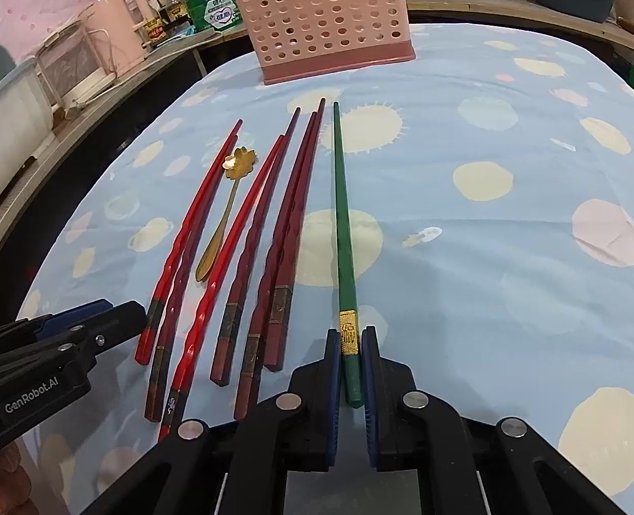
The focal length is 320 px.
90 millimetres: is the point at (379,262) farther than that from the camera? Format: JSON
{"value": true}

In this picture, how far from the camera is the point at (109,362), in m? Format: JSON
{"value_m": 0.159}

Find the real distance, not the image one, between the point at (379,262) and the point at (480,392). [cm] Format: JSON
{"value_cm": 7.5}

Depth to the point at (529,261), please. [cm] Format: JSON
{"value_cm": 12.1}

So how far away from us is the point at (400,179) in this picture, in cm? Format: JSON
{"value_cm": 17.7}

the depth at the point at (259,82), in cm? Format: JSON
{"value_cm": 36.6}

